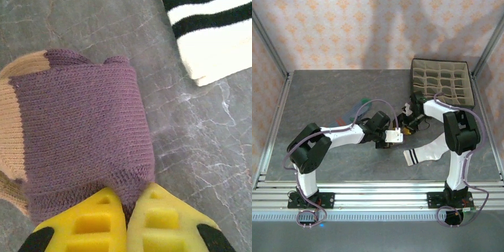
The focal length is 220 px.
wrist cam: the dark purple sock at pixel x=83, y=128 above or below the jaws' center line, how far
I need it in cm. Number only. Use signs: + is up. 2.9
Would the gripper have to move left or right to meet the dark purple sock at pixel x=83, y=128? left
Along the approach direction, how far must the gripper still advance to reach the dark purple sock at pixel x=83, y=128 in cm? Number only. 0.9
